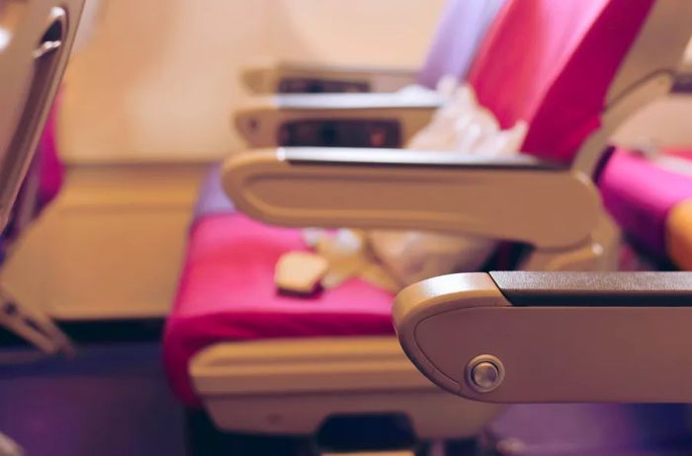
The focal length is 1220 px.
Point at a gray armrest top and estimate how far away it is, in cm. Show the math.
Position in the image: (409, 159)
Endpoints: (279, 153), (565, 167)
Span in the image = sqrt((565 - 279)^2 + (167 - 153)^2) = 286 px
True span ≈ 32.6 cm
Depth = focal length * true span / span in the image = 1220 * 32.6 / 286 = 139.1 cm
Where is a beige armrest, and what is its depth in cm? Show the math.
Position in the image: (415, 192)
Endpoints: (222, 178), (599, 207)
Span in the image = sqrt((599 - 222)^2 + (207 - 178)^2) = 378 px
True span ≈ 42.9 cm
Depth = focal length * true span / span in the image = 1220 * 42.9 / 378 = 138.5 cm
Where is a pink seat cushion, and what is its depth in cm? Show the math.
Position in the image: (254, 298)
Endpoints: (177, 296), (390, 298)
Span in the image = sqrt((390 - 177)^2 + (298 - 296)^2) = 213 px
True span ≈ 25.0 cm
Depth = focal length * true span / span in the image = 1220 * 25.0 / 213 = 143.2 cm
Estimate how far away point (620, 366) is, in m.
1.068
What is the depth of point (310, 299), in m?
1.445
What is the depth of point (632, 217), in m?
1.729
